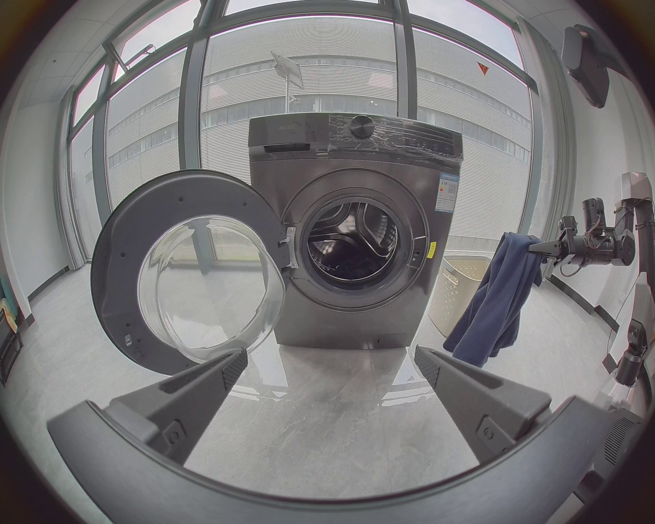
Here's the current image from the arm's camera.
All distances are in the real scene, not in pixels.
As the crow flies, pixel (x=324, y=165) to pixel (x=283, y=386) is 72.6 centimeters.
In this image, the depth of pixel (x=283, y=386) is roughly 55.4 centimeters.
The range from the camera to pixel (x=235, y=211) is 32.3 centimeters.
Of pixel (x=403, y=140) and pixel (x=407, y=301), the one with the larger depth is pixel (x=407, y=301).
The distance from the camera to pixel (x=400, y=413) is 45.5 centimeters.
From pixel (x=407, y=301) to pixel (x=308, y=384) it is 46.8 centimeters.
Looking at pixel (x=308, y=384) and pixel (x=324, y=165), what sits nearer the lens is pixel (x=324, y=165).
